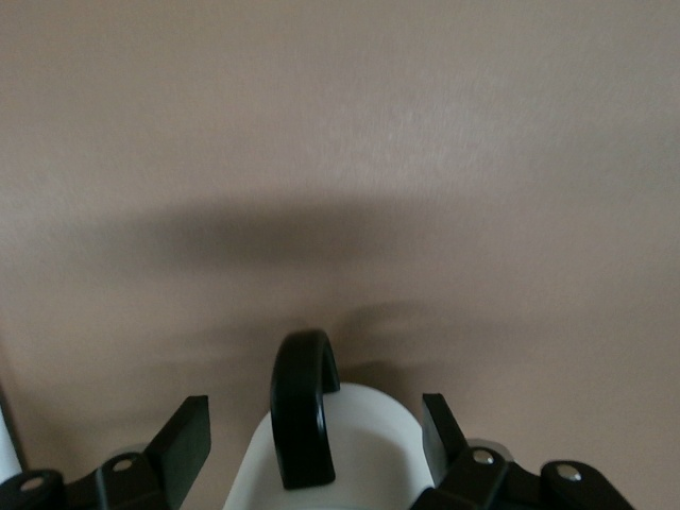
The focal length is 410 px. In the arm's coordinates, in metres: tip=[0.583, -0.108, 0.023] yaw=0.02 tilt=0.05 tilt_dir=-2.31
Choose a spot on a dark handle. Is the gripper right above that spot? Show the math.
Dark handle: pixel (303, 421)
Where the gripper would land: (315, 406)
Error right in the image ≈ 0.000 m
Error up in the image ≈ 0.016 m, ignoring height (the point only appears below the landing spot because of the viewpoint)
Image right, in the arm's axes = (cos(yaw), sin(yaw)) = (cos(0.02), sin(0.02)) = (1.000, 0.020)
Image up, in the arm's axes = (-sin(yaw), cos(yaw)) = (-0.020, 1.000)
Move = error right * image right + error up * image up = 0.000 * (1.000, 0.020) + 0.016 * (-0.020, 1.000) = (0.000, 0.016) m
Target = tip + move = (0.583, -0.108) + (0.000, 0.016) = (0.583, -0.092) m
Length of the move = sqrt(0.000^2 + 0.016^2) = 0.016 m
Lined up (within 0.02 m)? 0.016 < 0.02, so yes
